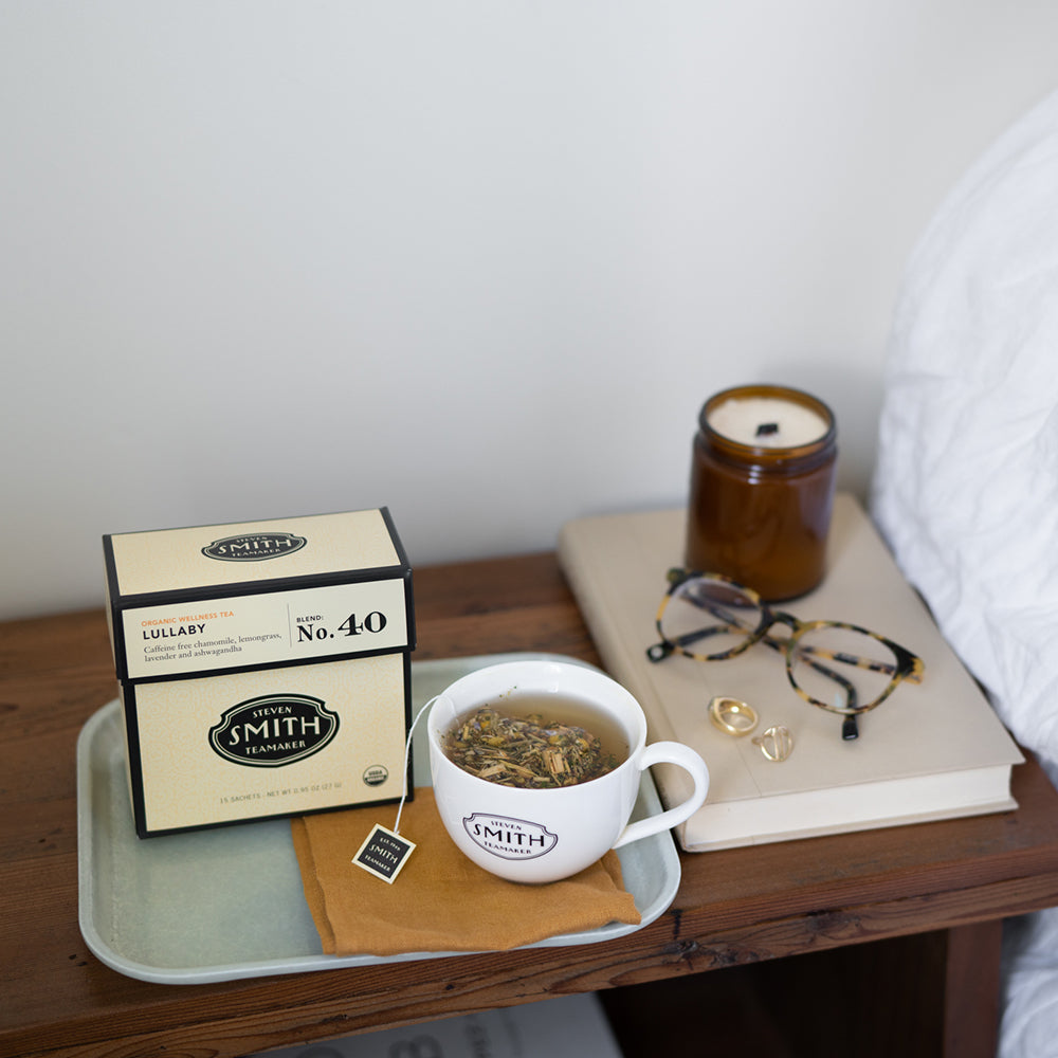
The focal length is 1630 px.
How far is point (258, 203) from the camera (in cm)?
85.3
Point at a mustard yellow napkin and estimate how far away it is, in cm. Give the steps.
Position in the image: (437, 891)
Edge pixels: (301, 869), (637, 916)
Size in the image = √((637 - 301)² + (916 - 869)²) = 339 px
True size ≈ 15.1 cm
Depth = focal length · true size / size in the image = 1630 · 15.1 / 339 = 72.6 cm
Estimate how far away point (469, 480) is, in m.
0.971
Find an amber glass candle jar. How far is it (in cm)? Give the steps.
Position in the image: (763, 489)
Edge pixels: (761, 595), (765, 385)
Size in the image = √((765 - 761)² + (595 - 385)²) = 210 px
True size ≈ 11.3 cm
Depth = focal length · true size / size in the image = 1630 · 11.3 / 210 = 87.7 cm
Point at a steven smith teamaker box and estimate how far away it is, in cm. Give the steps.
Position in the image: (261, 667)
Edge pixels: (144, 835), (382, 508)
Size in the image = √((382 - 144)² + (835 - 508)²) = 404 px
True size ≈ 18.3 cm
Depth = focal length · true size / size in the image = 1630 · 18.3 / 404 = 73.8 cm
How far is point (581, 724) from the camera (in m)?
0.756
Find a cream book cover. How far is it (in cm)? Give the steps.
Position in the image: (822, 766)
Edge pixels: (559, 557), (1013, 807)
Size in the image = √((1013 - 559)² + (807 - 557)²) = 518 px
True size ≈ 26.0 cm
Depth = focal length · true size / size in the image = 1630 · 26.0 / 518 = 81.8 cm
